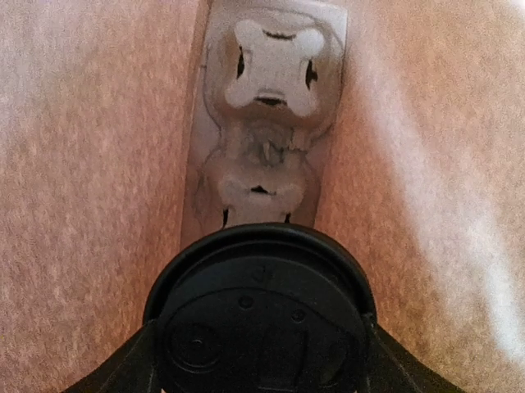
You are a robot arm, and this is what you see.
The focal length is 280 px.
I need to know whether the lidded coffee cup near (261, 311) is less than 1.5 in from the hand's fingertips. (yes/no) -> Yes
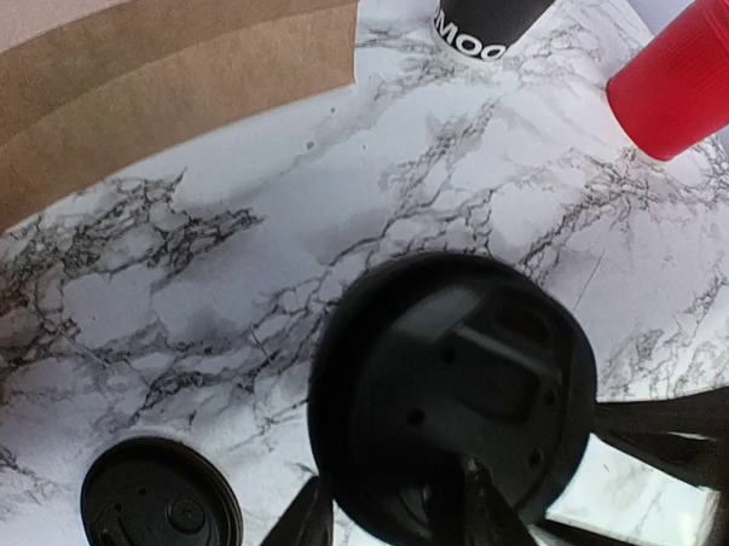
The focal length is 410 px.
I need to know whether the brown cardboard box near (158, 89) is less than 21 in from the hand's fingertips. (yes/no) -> Yes
